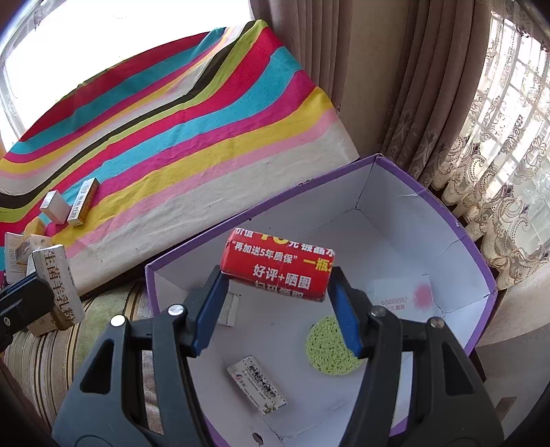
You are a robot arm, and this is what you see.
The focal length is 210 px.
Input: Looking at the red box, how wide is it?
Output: Best guess: 2.5 centimetres.
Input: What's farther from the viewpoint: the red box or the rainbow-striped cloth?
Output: The rainbow-striped cloth lies farther out.
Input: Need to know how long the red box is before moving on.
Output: Best guess, 5.2 centimetres.
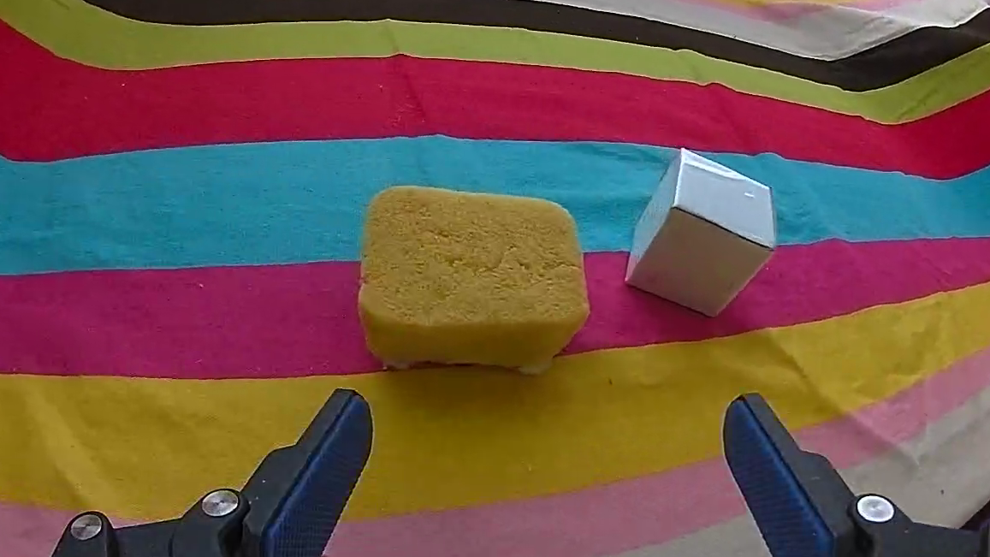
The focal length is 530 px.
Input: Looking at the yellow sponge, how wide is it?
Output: Best guess: 6.4 centimetres.
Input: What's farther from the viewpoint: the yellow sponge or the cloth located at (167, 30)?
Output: The cloth lies farther out.
